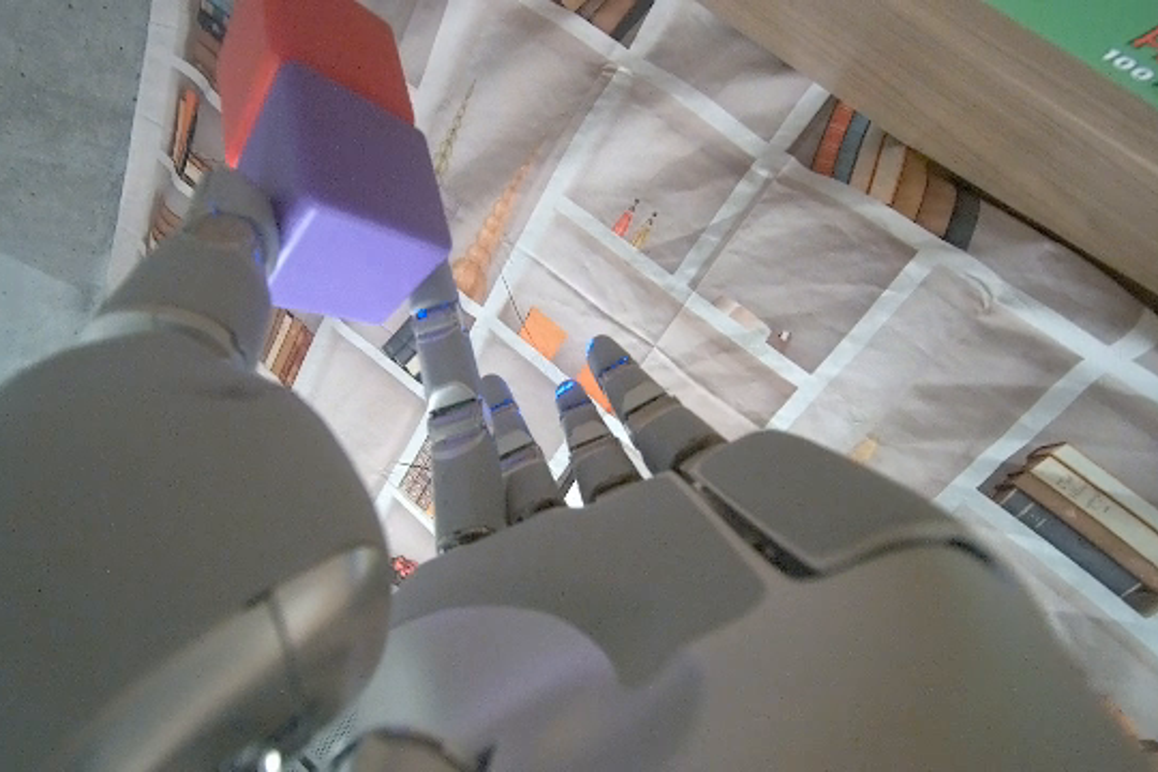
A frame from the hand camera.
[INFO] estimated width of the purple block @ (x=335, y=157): 0.042 m
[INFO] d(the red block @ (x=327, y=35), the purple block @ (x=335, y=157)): 0.039 m
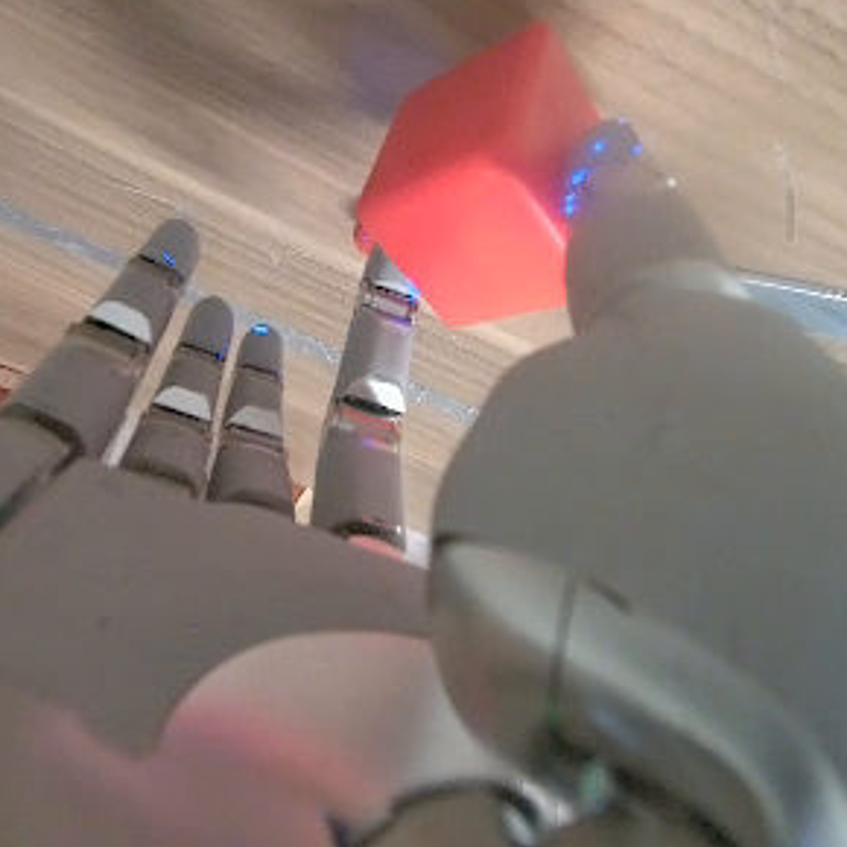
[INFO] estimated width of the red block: 0.042 m
